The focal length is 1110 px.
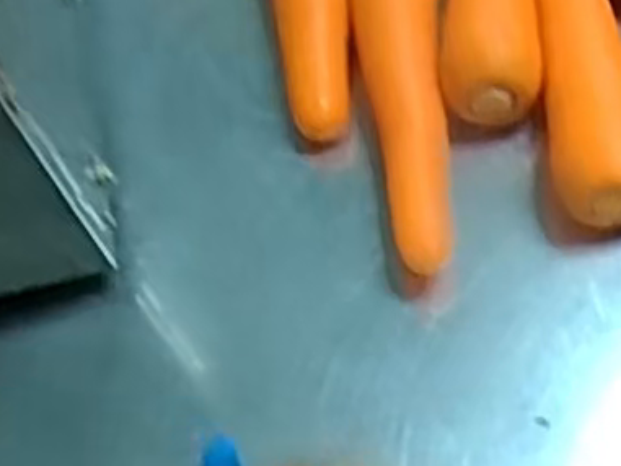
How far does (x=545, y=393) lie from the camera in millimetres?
476

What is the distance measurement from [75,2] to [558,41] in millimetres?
233

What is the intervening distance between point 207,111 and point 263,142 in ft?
0.115

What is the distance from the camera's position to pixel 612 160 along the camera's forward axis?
19.00 inches

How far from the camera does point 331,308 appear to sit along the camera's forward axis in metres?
0.510

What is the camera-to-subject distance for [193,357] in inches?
19.87

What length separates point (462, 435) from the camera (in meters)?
0.470

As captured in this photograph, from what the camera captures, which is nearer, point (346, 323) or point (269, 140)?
point (346, 323)

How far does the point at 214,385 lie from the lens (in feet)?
1.621

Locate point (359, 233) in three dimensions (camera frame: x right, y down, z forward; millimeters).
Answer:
(24, 1, 532)

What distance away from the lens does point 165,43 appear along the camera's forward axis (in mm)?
602

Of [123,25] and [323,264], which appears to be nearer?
[323,264]

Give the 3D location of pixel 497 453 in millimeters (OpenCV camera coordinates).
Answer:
(80, 95, 464)

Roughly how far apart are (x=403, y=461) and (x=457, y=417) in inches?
1.21

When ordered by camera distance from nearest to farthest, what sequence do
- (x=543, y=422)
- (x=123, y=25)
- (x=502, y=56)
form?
(x=543, y=422) → (x=502, y=56) → (x=123, y=25)

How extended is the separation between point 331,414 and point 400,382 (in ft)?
0.110

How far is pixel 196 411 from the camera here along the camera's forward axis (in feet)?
1.599

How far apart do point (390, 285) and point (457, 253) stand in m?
0.035

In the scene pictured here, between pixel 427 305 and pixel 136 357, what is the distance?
0.443 ft

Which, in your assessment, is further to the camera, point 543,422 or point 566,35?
point 566,35

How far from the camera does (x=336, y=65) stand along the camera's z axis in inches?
22.05

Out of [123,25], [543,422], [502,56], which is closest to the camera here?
[543,422]

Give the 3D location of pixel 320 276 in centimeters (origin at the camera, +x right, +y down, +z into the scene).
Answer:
(0.5, 2.0, 52.1)
